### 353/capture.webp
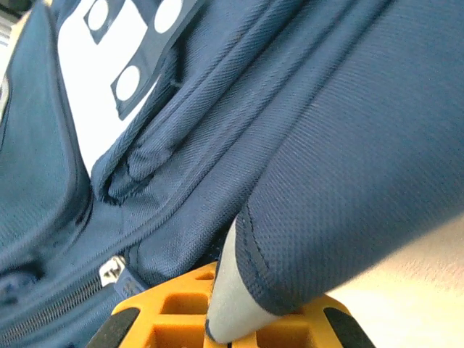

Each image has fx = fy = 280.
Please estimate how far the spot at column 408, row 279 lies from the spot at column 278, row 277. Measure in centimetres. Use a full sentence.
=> The vector from the spot at column 408, row 279 to the spot at column 278, row 277 has a length of 10.3 cm.
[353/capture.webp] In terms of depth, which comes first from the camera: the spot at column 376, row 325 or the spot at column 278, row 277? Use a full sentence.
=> Comparing the spot at column 376, row 325 and the spot at column 278, row 277, the smaller distance from the camera belongs to the spot at column 278, row 277.
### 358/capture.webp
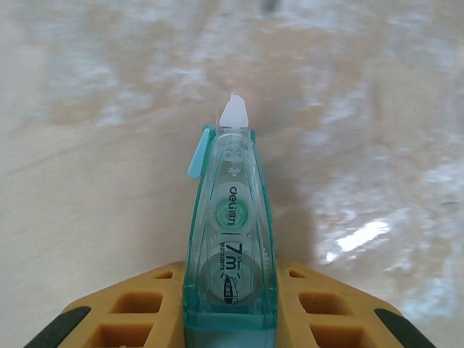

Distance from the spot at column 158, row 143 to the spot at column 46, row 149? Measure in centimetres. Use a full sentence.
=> Taking depth into account, the spot at column 46, row 149 and the spot at column 158, row 143 are 4.0 cm apart.
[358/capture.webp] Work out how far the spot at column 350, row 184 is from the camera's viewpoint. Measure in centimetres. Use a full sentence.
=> Seen from the camera, the spot at column 350, row 184 lies at a depth of 9.1 cm.
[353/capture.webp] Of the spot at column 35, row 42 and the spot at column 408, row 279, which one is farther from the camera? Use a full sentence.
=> Between the spot at column 35, row 42 and the spot at column 408, row 279, the one that lies farther from the camera is the spot at column 35, row 42.
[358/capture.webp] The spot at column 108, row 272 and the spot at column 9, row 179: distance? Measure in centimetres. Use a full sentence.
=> The spot at column 9, row 179 lies at a distance from the spot at column 108, row 272 of about 4.7 cm.
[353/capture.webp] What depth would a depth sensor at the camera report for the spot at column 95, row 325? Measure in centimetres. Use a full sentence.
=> The depth at the spot at column 95, row 325 is 12.1 cm.
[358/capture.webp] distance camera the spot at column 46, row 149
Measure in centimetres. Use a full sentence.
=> The spot at column 46, row 149 sits 9.5 cm from the camera.
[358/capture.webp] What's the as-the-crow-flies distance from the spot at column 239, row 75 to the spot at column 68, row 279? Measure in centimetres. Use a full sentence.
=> The actual distance between the spot at column 239, row 75 and the spot at column 68, row 279 is close to 9.4 cm.
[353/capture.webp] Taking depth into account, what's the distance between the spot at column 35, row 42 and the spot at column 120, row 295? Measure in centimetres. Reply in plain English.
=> Straight-line distance, the spot at column 35, row 42 to the spot at column 120, row 295: 18.8 cm.
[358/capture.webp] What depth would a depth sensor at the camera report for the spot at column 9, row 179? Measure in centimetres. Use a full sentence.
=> Relative to the camera, the spot at column 9, row 179 sits at a depth of 9.8 cm.
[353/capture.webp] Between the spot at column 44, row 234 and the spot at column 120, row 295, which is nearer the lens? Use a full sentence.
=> Between the spot at column 44, row 234 and the spot at column 120, row 295, the nearer to the camera turns out to be the spot at column 120, row 295.
